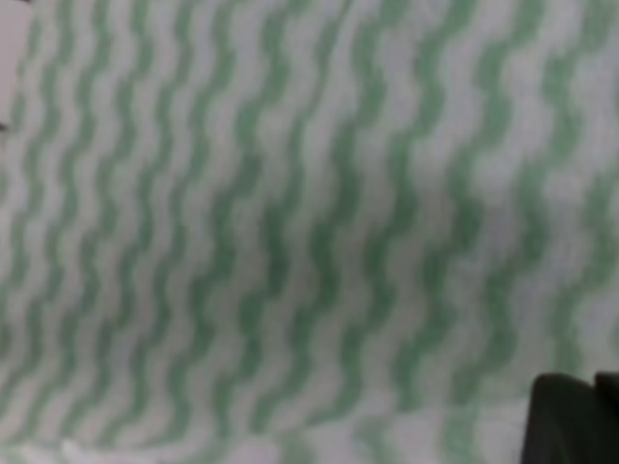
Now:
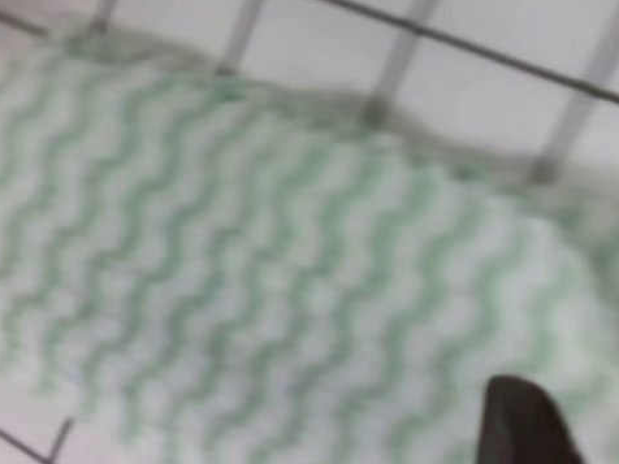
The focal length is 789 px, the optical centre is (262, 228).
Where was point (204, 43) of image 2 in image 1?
out of view
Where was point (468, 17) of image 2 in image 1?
out of view
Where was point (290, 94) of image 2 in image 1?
out of view
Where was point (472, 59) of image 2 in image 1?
out of view
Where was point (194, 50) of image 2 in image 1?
out of view
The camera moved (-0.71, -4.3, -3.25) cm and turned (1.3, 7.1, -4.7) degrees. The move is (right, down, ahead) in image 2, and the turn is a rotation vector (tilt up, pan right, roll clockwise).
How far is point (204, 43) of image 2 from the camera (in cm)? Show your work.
In image 1: out of view, so can't triangulate
Estimated depth ≈ 23.1 cm
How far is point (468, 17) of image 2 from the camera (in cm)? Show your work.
In image 1: out of view, so can't triangulate
Estimated depth ≈ 20.6 cm
